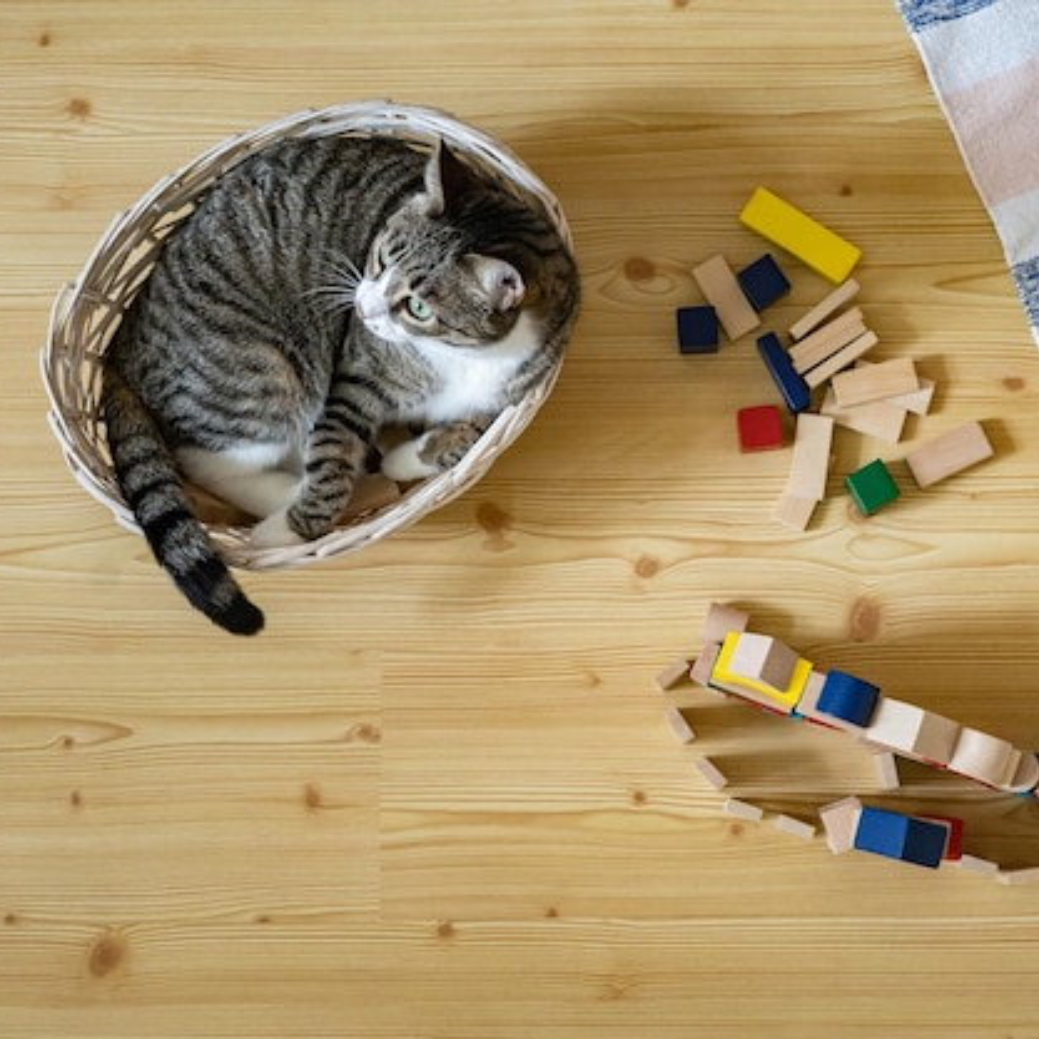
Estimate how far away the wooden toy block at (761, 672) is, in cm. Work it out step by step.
Edges: (718, 650), (806, 686)
Actual size ≈ 8.4 cm
Size in the image = sqrt((806 - 718)^2 + (686 - 650)^2) = 95 px
Focal length ≈ 1460 px
Distance = focal length * actual size / size in the image = 1460 * 8.4 / 95 = 129.1 cm
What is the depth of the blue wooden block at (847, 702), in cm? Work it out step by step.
Edges: (820, 688), (877, 707)
Actual size ≈ 5.1 cm
Size in the image = sqrt((877 - 820)^2 + (707 - 688)^2) = 60 px
Distance = focal length * actual size / size in the image = 1460 * 5.1 / 60 = 124.1 cm
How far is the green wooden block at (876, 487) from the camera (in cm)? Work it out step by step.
Edges: (861, 466), (884, 508)
Actual size ≈ 4.8 cm
Size in the image = sqrt((884 - 861)^2 + (508 - 466)^2) = 48 px
Distance = focal length * actual size / size in the image = 1460 * 4.8 / 48 = 146.0 cm
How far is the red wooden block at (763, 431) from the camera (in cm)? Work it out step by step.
Edges: (760, 405), (760, 452)
Actual size ≈ 4.7 cm
Size in the image = 452 - 405 = 47 px
Distance = focal length * actual size / size in the image = 1460 * 4.7 / 47 = 146.0 cm
